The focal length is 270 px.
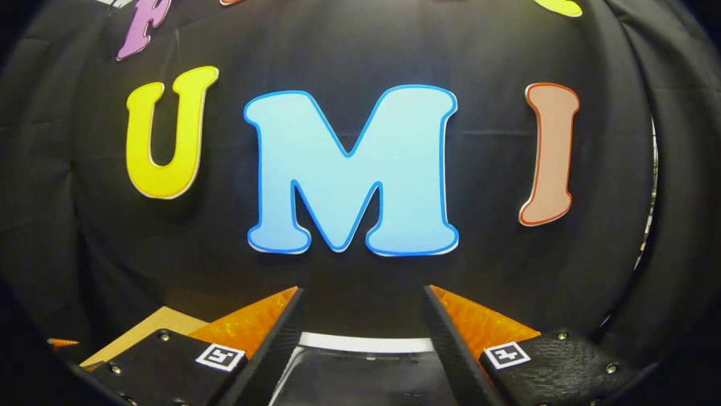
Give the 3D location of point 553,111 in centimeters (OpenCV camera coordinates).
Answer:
(32.0, -16.9, 32.9)

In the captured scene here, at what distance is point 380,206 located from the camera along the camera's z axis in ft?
1.163

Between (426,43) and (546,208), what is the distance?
0.359m

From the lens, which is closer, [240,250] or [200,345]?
[200,345]

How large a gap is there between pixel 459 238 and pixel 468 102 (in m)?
0.227

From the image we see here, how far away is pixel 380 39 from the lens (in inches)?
12.70

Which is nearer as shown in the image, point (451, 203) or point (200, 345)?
point (200, 345)

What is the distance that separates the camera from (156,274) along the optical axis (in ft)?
1.449

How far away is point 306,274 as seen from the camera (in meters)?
0.395

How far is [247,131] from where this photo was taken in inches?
13.86

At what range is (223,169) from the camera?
36.4 centimetres

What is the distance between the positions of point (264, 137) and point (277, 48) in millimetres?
168

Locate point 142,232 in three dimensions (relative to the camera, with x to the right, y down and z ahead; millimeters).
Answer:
(-455, 71, 411)

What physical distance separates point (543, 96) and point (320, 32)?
37.1 centimetres

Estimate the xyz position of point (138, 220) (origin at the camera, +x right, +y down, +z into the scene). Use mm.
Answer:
(-460, 44, 404)

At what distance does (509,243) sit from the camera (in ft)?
1.288

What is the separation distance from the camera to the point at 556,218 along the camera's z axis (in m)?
0.379

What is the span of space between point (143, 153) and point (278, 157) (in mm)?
291

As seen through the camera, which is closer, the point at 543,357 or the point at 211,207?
the point at 543,357

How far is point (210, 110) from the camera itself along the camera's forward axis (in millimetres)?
351

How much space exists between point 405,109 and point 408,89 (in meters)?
0.032
